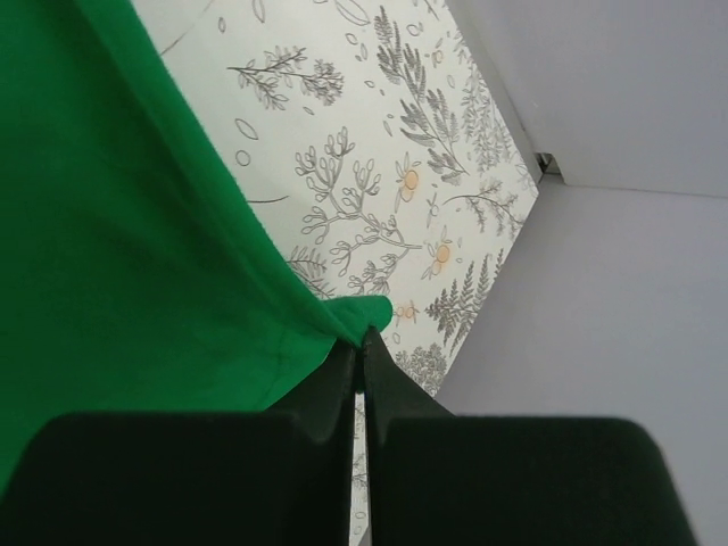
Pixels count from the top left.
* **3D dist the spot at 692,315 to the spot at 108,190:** 13.1 inches
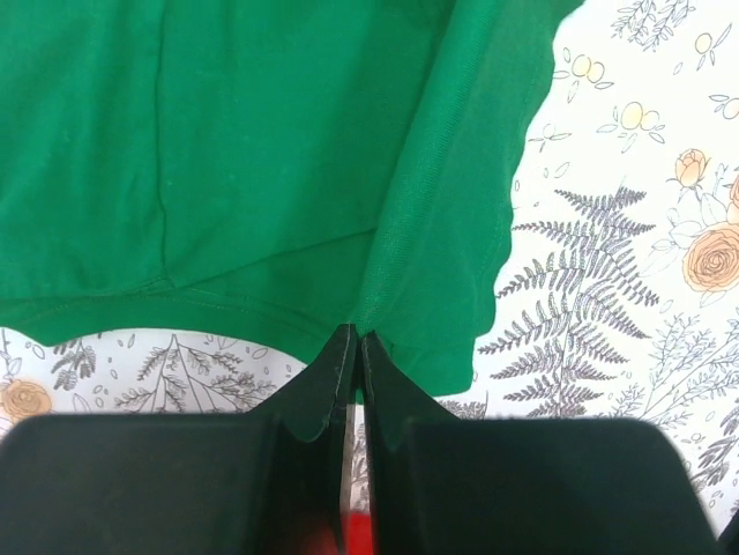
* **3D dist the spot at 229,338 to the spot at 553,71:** 8.3 inches
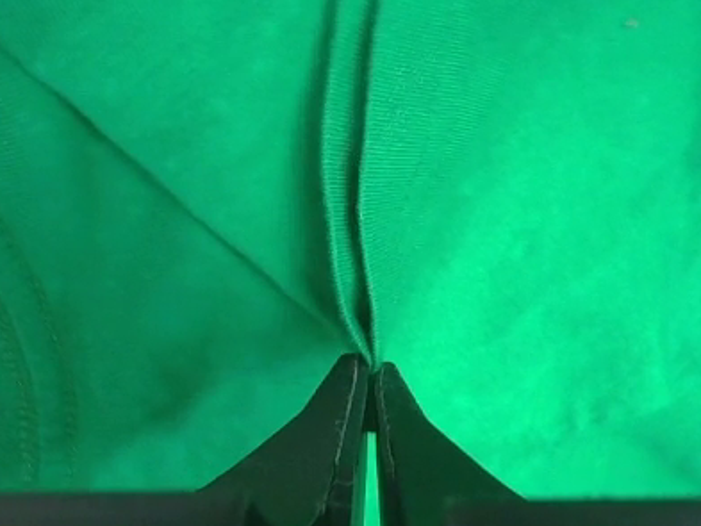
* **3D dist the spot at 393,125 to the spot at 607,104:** 2.4 inches
